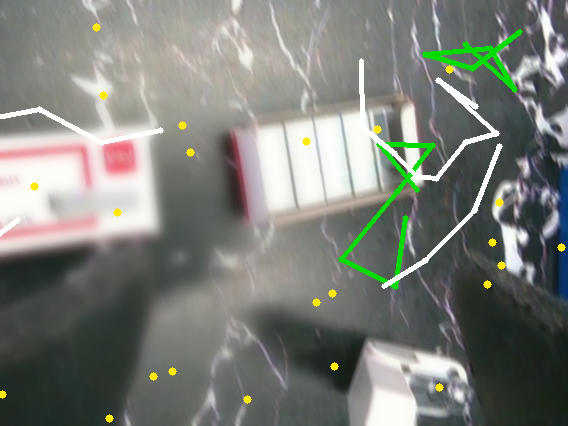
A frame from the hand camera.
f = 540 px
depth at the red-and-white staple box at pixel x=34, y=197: 176 mm
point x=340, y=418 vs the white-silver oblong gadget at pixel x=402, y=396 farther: Point x=340, y=418
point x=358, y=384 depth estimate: 221 mm
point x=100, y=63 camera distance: 192 mm
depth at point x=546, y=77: 266 mm
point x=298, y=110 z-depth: 221 mm
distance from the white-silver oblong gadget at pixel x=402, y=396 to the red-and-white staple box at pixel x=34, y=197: 136 mm
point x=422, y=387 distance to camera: 244 mm
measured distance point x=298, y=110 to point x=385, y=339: 113 mm
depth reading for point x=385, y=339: 251 mm
